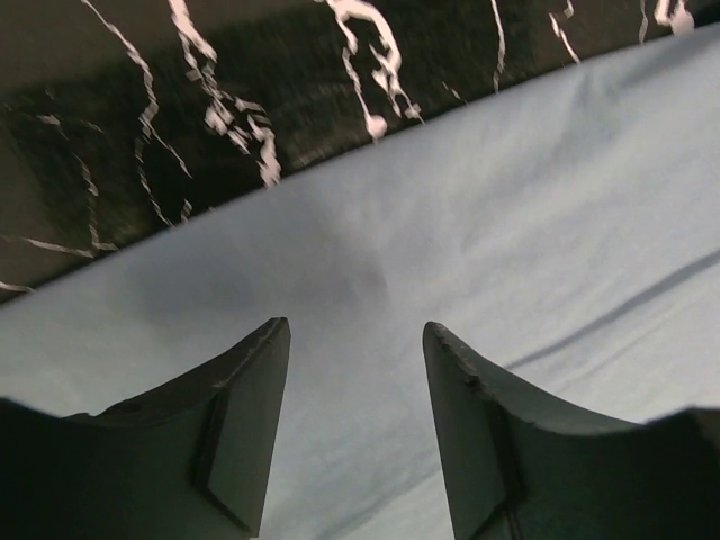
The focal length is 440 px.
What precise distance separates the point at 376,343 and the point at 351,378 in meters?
0.02

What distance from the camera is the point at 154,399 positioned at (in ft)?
0.25

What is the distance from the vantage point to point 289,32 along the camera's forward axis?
5.39 inches

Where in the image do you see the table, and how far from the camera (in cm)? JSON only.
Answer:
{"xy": [113, 113], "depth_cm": 13.0}

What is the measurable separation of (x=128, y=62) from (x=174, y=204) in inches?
1.68

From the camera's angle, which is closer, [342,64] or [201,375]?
[201,375]

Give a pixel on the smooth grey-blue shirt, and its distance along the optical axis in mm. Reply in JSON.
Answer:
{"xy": [450, 225], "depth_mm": 172}

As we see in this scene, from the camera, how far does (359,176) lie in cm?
15.4

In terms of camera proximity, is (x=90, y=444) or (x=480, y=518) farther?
(x=480, y=518)

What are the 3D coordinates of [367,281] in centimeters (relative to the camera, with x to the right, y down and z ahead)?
(0.2, 0.3, 16.9)

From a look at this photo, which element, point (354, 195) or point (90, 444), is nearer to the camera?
point (90, 444)

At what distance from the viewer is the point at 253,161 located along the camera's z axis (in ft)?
0.48

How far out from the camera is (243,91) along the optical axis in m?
0.14

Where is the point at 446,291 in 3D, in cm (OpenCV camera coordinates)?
(3.5, 0.7, 18.2)

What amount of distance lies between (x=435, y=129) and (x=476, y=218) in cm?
3.9

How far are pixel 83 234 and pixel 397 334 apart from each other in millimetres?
118

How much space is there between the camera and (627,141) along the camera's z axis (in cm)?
18.6

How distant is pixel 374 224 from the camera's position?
6.38 inches

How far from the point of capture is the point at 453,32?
0.15 meters
